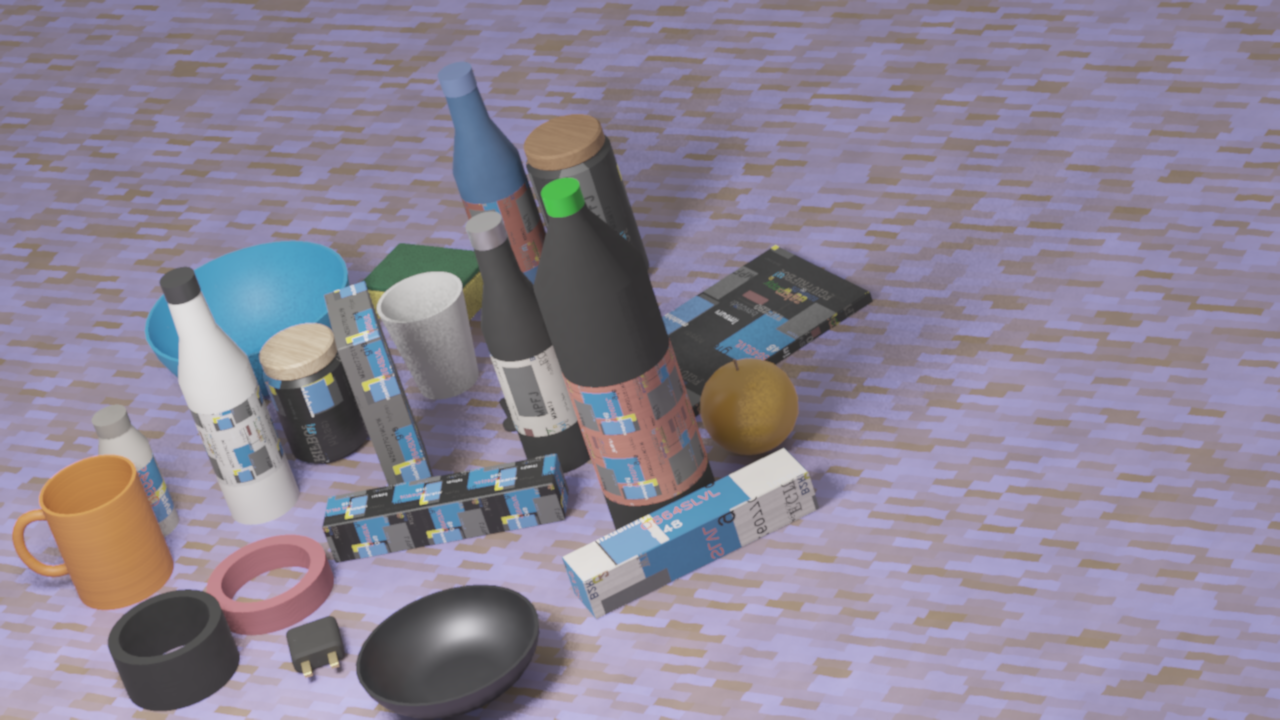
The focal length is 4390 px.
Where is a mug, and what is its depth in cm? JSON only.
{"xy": [100, 533], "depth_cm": 356.4}
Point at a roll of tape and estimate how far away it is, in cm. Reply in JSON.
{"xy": [181, 666], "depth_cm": 344.3}
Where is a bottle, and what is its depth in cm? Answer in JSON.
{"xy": [491, 168], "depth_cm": 374.2}
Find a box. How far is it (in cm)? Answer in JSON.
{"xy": [690, 533], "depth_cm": 341.1}
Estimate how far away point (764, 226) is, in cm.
382.8
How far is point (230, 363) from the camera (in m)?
3.58
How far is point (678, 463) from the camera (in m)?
3.44
